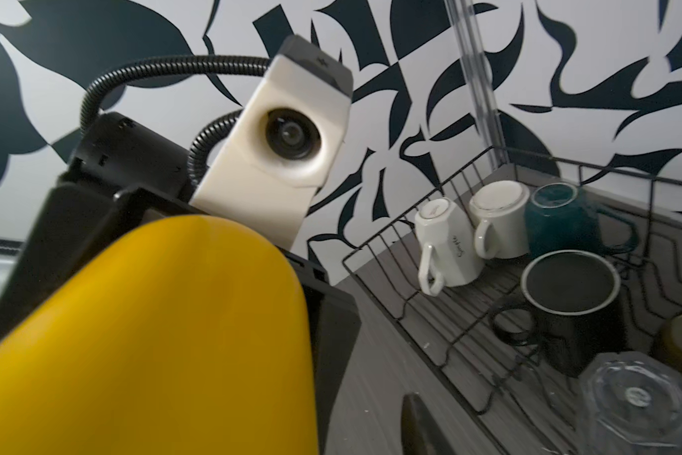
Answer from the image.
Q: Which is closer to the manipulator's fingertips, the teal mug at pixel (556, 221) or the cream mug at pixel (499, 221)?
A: the teal mug
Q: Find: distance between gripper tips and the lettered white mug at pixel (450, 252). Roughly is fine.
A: about 40 cm
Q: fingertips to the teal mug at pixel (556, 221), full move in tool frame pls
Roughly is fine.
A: 23 cm right, 8 cm down, 27 cm forward
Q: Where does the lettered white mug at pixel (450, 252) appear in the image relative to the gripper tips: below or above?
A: above
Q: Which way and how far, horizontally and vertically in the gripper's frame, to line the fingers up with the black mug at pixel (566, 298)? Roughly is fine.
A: 19 cm right, 11 cm down
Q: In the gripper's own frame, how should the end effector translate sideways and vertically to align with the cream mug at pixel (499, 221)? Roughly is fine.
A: 20 cm right, 12 cm down
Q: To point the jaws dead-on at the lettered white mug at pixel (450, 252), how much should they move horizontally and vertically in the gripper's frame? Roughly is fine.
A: 14 cm right, 16 cm down
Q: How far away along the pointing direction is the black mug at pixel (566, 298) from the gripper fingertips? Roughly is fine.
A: about 18 cm
